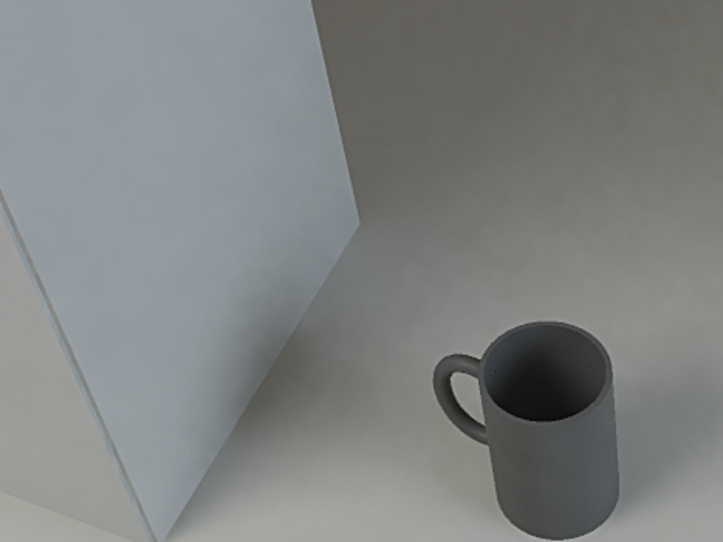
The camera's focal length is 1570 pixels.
Measured from the camera, the farther of pixel (x=358, y=157) and the mug at (x=544, y=457) is pixel (x=358, y=157).
Pixel (x=263, y=246) sits 36.7 in from the camera.
Relative to the camera, pixel (x=401, y=521) sits at a depth of 35.0 in.
